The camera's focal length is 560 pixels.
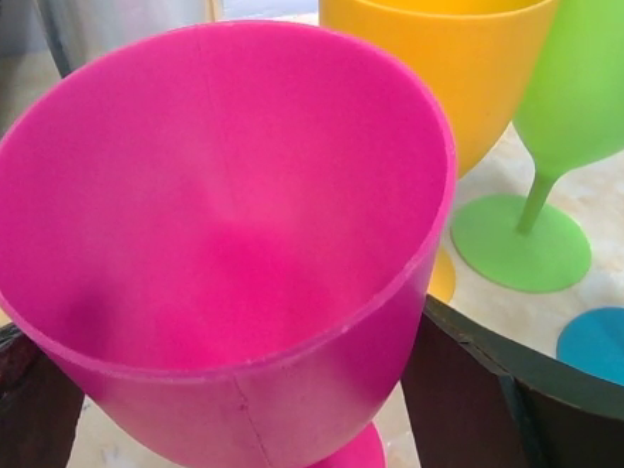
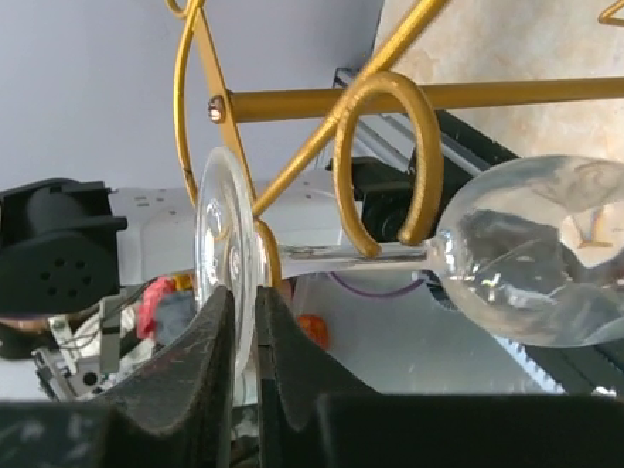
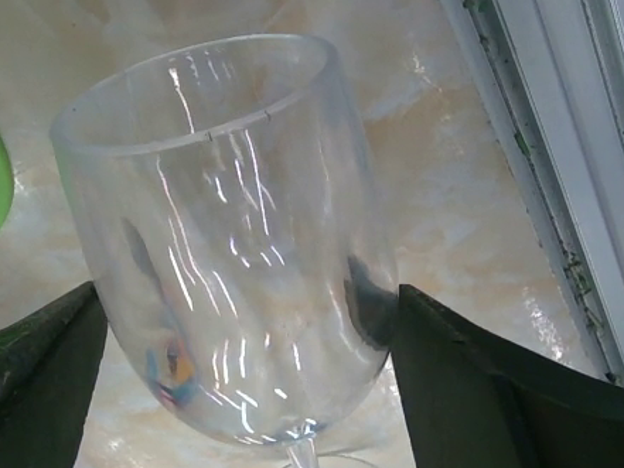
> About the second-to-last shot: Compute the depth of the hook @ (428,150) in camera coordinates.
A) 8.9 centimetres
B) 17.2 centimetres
A
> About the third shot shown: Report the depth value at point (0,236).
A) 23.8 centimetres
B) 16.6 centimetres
B
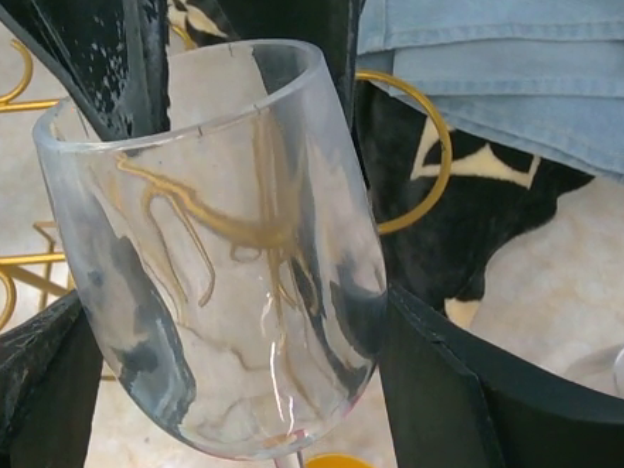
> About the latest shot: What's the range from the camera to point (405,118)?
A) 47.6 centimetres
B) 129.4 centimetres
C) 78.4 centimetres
A
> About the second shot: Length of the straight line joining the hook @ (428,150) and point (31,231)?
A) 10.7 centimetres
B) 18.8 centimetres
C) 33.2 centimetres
C
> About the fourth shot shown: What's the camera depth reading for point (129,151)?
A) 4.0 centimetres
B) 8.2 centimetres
B
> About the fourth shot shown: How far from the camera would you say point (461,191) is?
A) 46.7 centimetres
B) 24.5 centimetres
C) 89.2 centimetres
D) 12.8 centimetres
A
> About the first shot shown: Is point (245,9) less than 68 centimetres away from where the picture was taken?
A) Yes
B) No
A
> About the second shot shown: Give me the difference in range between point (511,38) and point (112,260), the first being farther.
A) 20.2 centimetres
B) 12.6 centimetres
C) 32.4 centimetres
B
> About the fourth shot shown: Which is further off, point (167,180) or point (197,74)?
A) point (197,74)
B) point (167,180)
A
